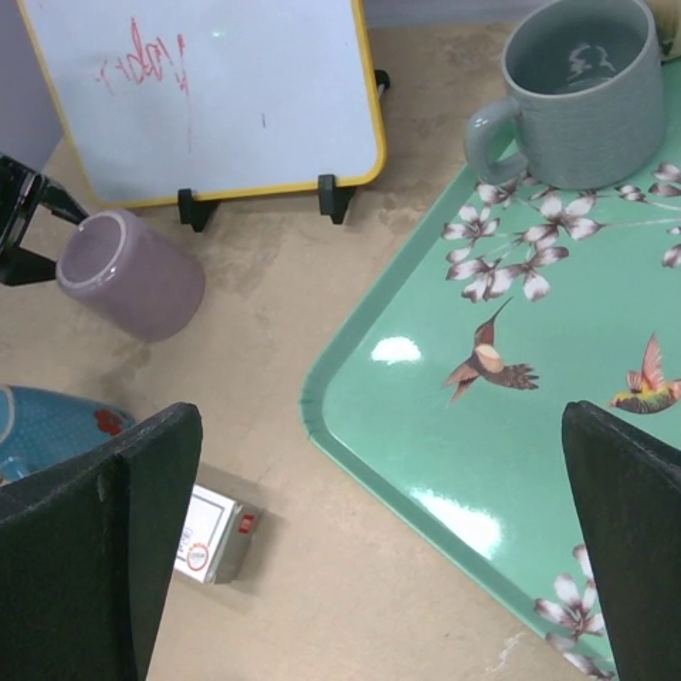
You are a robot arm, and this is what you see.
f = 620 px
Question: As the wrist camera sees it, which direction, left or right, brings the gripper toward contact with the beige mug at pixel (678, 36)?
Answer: right

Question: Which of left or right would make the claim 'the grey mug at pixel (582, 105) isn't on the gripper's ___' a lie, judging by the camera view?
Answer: right

